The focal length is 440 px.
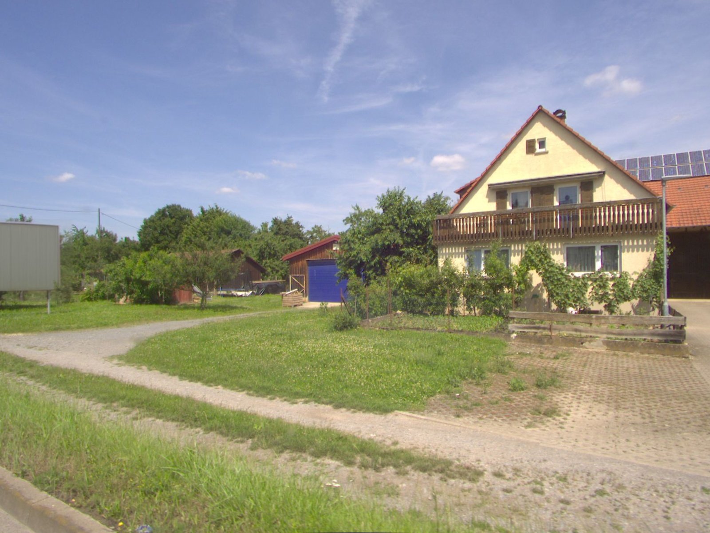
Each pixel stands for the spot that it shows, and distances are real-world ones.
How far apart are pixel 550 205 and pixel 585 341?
1043 centimetres

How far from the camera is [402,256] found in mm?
24344

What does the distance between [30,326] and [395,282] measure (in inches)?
583

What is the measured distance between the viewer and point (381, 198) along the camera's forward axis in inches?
1065

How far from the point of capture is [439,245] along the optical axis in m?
20.9

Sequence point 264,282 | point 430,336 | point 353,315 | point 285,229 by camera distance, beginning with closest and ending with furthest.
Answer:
point 430,336 < point 353,315 < point 264,282 < point 285,229

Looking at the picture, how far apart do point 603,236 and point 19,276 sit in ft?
86.2

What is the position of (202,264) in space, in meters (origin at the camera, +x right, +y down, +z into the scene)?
(-8.98, -0.11, 25.59)

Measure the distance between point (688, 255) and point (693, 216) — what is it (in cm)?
269

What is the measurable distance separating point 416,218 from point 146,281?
56.4 ft

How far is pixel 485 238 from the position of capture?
19.6 metres

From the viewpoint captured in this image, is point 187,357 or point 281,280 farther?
point 281,280

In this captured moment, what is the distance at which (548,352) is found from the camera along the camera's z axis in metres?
11.1

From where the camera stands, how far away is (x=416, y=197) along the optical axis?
24769 millimetres

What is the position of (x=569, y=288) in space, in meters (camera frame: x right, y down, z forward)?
(8.47, 0.84, 17.22)

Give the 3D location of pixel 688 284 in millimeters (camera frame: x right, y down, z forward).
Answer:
(22046, 1185, 28694)

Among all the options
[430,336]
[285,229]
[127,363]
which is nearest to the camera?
[127,363]

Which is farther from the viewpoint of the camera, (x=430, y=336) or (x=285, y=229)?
(x=285, y=229)

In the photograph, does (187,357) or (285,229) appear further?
(285,229)

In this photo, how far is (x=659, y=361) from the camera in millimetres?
9889

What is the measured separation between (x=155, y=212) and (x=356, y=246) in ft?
181

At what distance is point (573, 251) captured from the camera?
18.3 meters

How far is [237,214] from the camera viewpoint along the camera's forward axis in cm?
6128
